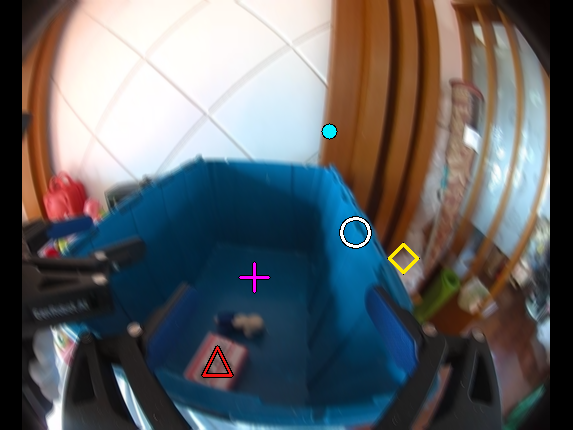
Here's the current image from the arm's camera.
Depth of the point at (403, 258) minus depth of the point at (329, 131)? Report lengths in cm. 13.9
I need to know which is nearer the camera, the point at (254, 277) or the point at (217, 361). point at (217, 361)
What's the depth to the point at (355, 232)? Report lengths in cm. 27.4
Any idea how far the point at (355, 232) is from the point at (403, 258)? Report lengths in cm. 67.3
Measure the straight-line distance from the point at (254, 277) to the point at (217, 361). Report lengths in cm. 29.2
